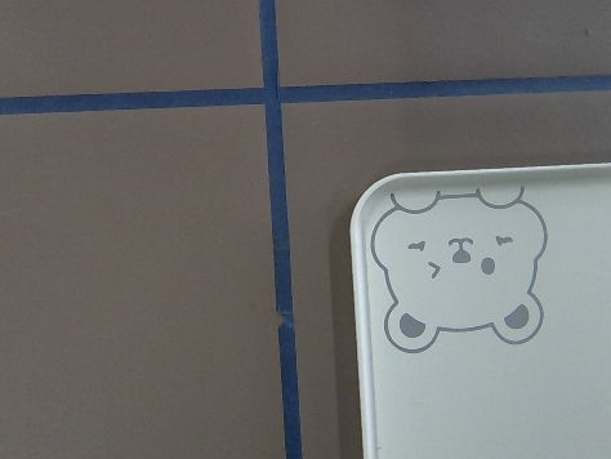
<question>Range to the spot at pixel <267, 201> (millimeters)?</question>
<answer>361 millimeters</answer>
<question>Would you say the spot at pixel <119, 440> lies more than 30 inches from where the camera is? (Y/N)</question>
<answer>N</answer>
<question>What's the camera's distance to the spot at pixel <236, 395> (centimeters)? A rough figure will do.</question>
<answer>36 centimeters</answer>
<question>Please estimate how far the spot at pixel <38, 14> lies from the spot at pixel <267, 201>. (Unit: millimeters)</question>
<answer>173 millimeters</answer>
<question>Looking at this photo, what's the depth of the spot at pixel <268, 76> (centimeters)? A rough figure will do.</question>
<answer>36 centimeters</answer>
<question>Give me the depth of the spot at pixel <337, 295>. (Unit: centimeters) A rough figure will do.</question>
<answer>37 centimeters</answer>
